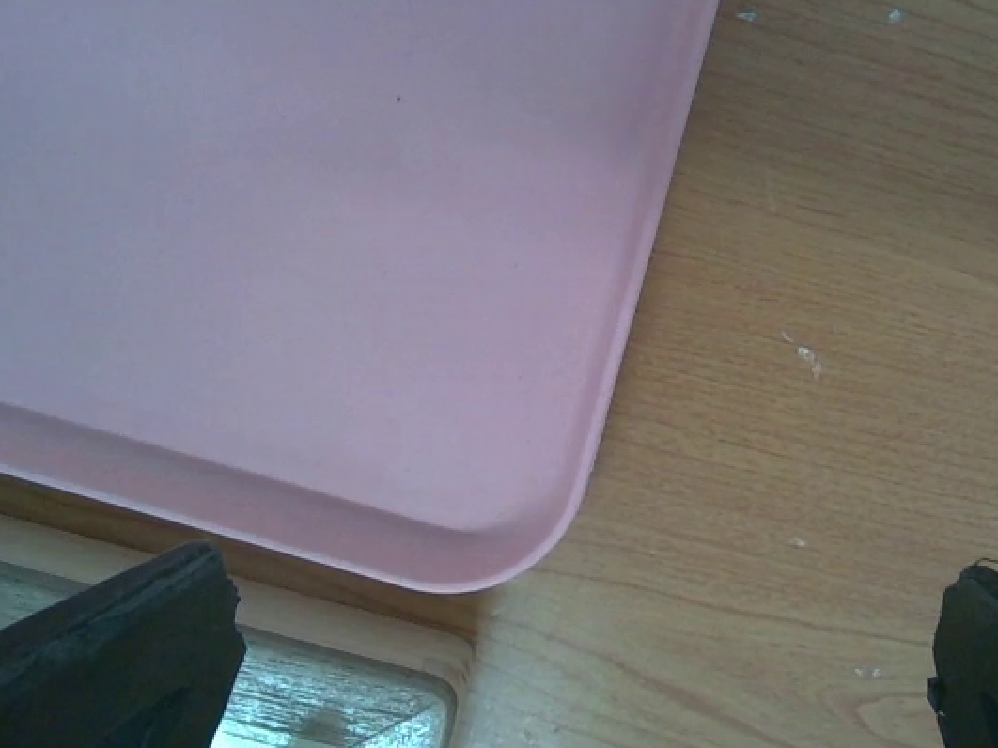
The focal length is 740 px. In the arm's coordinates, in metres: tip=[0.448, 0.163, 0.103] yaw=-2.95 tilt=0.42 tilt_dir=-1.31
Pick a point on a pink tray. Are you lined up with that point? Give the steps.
Pink tray: at (329, 151)
Where the gripper would land: (604, 462)
Offset right in the image ≈ -0.068 m
Offset up in the image ≈ 0.076 m
Image right, in the arm's axes = (cos(yaw), sin(yaw)) = (cos(-2.95), sin(-2.95)) = (-0.982, -0.190)
Image up, in the arm's axes = (-sin(yaw), cos(yaw)) = (0.190, -0.982)
Move = offset right × image right + offset up × image up = -0.068 × (-0.982, -0.190) + 0.076 × (0.190, -0.982) = (0.081, -0.062) m
Target = tip + move = (0.448, 0.163) + (0.081, -0.062) = (0.529, 0.101) m
Length of the move = √(0.081² + (-0.062)²) = 0.102 m
Lined up (within 0.02 m)? 0.102 ≥ 0.02, so no
